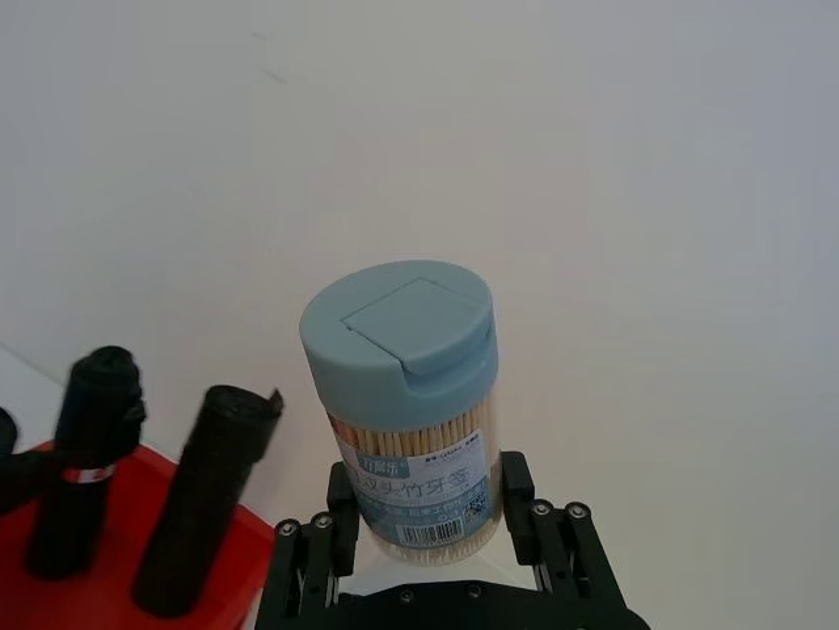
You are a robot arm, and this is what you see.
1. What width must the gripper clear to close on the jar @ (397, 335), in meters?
Probably around 0.037 meters.
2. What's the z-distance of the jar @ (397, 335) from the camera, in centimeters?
It's 10.7 centimeters away.
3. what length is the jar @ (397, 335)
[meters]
It comes to about 0.081 meters.
